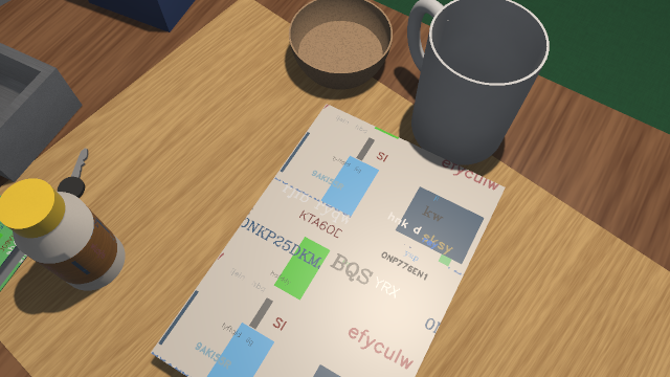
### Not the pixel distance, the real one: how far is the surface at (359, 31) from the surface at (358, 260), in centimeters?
21

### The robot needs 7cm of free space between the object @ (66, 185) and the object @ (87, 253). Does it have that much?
Nope

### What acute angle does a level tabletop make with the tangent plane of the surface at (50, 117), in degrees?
90

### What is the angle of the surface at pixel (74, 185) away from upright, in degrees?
90

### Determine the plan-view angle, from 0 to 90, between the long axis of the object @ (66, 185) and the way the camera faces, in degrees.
16

